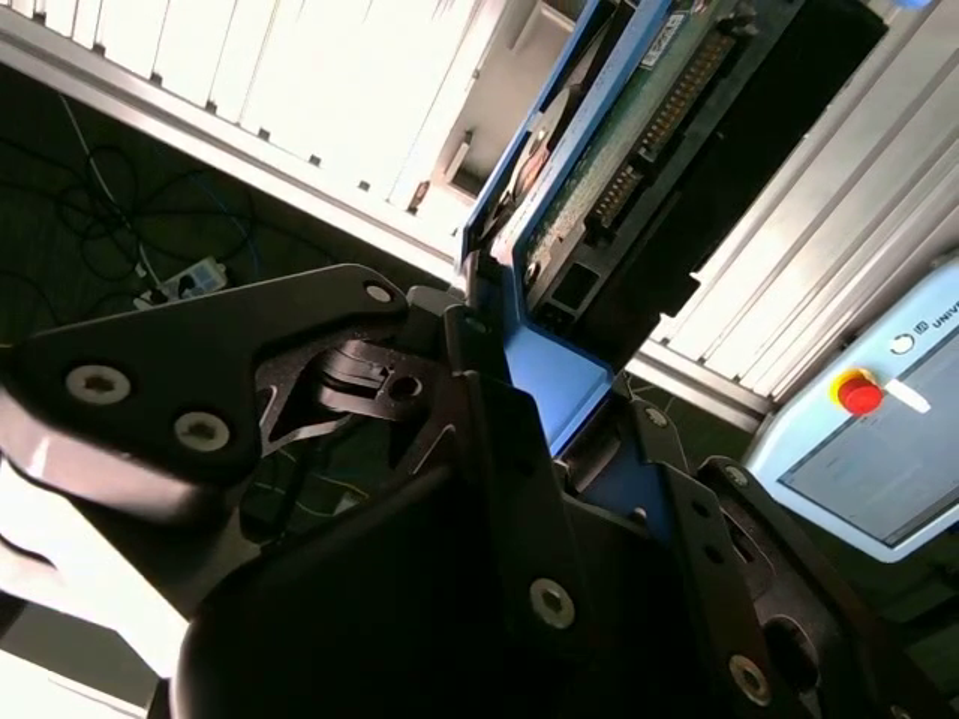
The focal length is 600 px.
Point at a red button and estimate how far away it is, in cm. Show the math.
Pixel: (860, 396)
Edge pixels: (838, 395), (881, 395)
Span in the image = 881 - 838 = 43 px
Actual span: about 3.2 cm
Depth = focal length * actual span / span in the image = 600 * 3.2 / 43 = 44.7 cm
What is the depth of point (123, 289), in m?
1.397
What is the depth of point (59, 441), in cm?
6.3
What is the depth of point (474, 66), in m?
0.404
